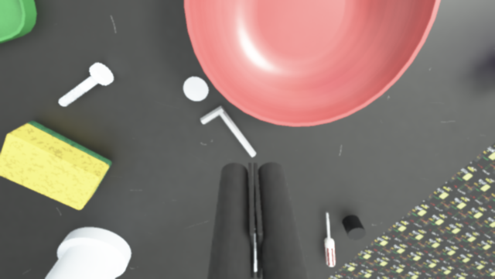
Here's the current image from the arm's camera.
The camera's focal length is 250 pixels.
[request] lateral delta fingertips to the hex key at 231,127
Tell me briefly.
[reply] Approximately 1.7 cm left.
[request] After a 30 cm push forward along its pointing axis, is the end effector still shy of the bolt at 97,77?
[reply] No.
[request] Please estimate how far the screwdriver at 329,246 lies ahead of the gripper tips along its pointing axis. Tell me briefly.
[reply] Approx. 13.6 cm.
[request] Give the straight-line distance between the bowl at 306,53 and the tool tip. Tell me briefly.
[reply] 16.1 cm in a straight line.
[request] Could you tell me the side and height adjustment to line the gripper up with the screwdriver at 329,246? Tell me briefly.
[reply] 11.0 cm right and 23.0 cm down, roughly.
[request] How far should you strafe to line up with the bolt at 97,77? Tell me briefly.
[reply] Maybe 13.1 cm left.
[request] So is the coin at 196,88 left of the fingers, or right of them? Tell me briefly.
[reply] Left!
